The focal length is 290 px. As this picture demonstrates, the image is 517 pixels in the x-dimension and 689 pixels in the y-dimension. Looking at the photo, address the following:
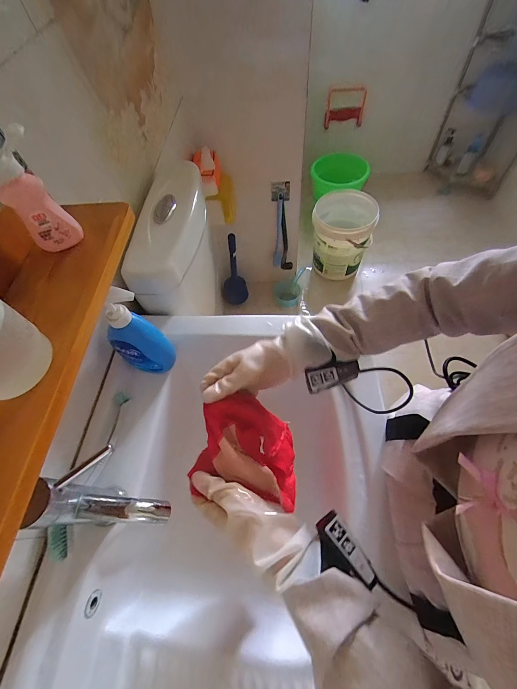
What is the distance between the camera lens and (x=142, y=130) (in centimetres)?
70.2

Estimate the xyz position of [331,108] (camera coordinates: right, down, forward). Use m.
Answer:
(0.457, -1.478, 1.838)

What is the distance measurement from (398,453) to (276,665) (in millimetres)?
335

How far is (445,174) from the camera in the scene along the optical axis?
2024 millimetres

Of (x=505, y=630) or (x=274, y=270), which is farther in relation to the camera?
(x=274, y=270)

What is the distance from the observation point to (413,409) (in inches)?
17.09

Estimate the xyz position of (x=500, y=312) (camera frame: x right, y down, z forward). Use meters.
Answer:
(0.222, -0.029, 0.270)

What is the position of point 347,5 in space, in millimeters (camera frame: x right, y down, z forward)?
(449, -1706, 1477)

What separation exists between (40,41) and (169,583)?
87.5cm

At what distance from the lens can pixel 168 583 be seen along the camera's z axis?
52.9 cm

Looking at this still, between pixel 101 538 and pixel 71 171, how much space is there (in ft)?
2.165

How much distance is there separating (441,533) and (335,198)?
5.273ft

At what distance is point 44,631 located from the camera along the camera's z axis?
40.7 cm

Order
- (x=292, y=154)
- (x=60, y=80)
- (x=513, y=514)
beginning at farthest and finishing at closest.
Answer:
(x=292, y=154)
(x=60, y=80)
(x=513, y=514)

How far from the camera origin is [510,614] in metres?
0.156

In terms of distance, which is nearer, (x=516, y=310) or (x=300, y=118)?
(x=516, y=310)

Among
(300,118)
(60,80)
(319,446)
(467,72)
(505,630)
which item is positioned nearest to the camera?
(505,630)

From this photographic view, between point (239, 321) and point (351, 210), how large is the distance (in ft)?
4.282

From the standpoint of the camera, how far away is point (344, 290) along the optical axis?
174.9 cm

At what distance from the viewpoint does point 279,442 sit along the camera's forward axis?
1.499ft

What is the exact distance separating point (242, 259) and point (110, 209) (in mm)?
1194

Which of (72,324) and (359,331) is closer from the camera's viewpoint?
(72,324)

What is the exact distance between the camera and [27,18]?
388 mm
